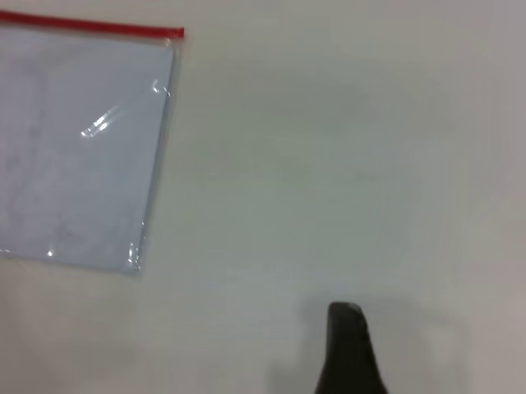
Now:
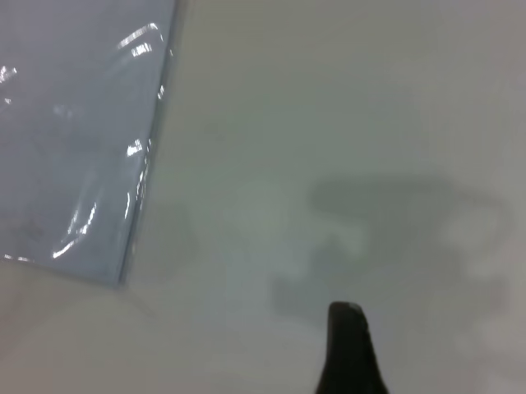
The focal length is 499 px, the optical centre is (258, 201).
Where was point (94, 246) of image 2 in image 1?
[114, 243]
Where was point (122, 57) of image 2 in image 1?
[134, 98]
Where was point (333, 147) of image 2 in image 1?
[299, 153]
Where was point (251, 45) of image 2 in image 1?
[231, 84]
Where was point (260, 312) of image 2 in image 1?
[251, 286]
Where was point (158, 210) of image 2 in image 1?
[164, 210]
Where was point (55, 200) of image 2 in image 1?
[81, 208]
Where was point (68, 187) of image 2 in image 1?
[92, 197]
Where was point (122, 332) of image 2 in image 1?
[138, 312]
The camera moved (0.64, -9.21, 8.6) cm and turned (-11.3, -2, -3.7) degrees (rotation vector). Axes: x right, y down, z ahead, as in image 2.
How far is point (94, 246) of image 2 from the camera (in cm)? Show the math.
Match in image 1: (114, 243)
Lens distortion: small
Without the rotation = (114, 243) rotated by (11.3, 2, 3.7) degrees = (133, 136)
Parallax in y = 136 − 246 = -110 px
Pixels from centre = 136 − 201 = -65 px
Depth = (focal length × move down − pixels from centre × move ahead) ÷ parallax = (499 × (-9.21) − (-65) × 8.6) ÷ (-110) = (-4595.79 − (-559)) ÷ (-110) = -4036.79 ÷ (-110) = 36.7 cm
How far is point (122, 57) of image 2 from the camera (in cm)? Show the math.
Match in image 1: (134, 98)
Lens distortion: small
Without the rotation = (134, 98) rotated by (11.3, 2, 3.7) degrees = (156, -17)
Parallax in y = -17 − 57 = -74 px
Pixels from centre = -17 − 201 = -218 px
Depth = (focal length × move down − pixels from centre × move ahead) ÷ parallax = (499 × (-9.21) − (-218) × 8.6) ÷ (-74) = (-4595.79 − (-1874.8)) ÷ (-74) = -2720.99 ÷ (-74) = 36.8 cm
